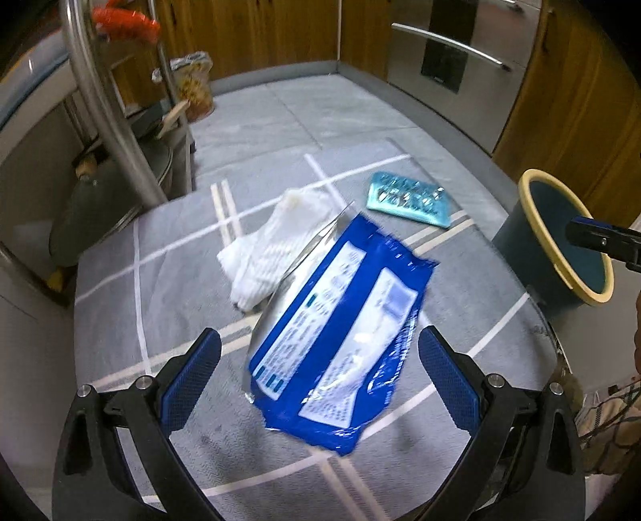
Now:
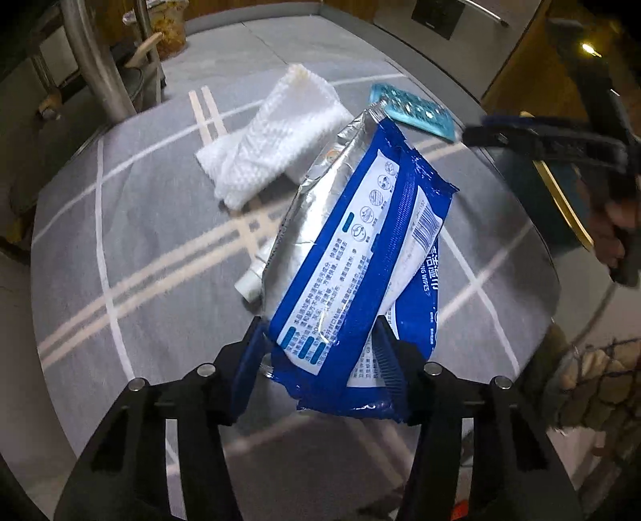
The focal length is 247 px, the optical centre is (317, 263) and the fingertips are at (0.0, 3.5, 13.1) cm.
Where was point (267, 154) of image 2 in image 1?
[268, 271]
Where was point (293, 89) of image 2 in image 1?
[289, 213]
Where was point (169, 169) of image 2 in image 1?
[196, 263]
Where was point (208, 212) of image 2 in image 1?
[227, 308]
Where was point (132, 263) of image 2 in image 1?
[166, 340]
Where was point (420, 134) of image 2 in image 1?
[416, 226]
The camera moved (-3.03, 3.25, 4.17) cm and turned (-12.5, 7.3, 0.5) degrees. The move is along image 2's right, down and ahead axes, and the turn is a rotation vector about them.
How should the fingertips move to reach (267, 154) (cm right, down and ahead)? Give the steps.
In image 1: (268, 271)
Lens distortion: too large to triangulate
Depth: about 14.0 cm
Right of the camera: about -3.1 cm
Down from the camera: about -6.7 cm
Offset = (right, down, depth) - fingertips = (-3.1, -6.7, 14.0) - (0.0, 3.5, 13.1) = (-3.1, -10.2, 0.9) cm
If I closed now, would that point be between the fingertips? no
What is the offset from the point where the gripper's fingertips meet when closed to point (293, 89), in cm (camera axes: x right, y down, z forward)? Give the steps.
In image 1: (289, 213)
Lens distortion: too large to triangulate
Depth: about 12.6 cm
Right of the camera: about -1.5 cm
Down from the camera: about -10.8 cm
Offset = (right, down, depth) - fingertips = (-1.5, -10.8, 12.6) - (0.0, 3.5, 13.1) = (-1.5, -14.3, -0.5) cm
If I closed now, would that point be between the fingertips? no
